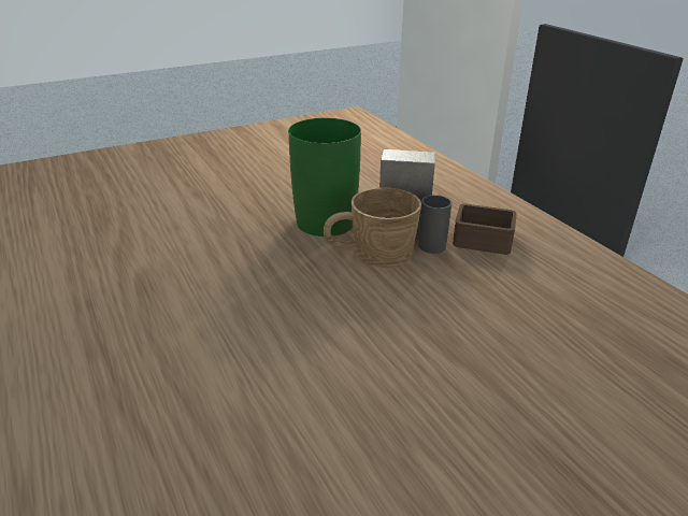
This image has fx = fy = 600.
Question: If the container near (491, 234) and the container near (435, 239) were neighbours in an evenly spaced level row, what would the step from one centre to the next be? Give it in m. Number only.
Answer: 0.079

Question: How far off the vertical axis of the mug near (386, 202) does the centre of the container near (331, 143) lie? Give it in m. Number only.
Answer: 0.120

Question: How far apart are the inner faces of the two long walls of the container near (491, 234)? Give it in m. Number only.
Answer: 0.053

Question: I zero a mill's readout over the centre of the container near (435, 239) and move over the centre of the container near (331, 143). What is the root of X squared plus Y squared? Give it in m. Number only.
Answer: 0.170

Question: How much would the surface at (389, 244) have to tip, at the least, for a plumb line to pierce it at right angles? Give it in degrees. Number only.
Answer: 84

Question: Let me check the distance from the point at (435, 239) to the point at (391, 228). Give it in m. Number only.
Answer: 0.087

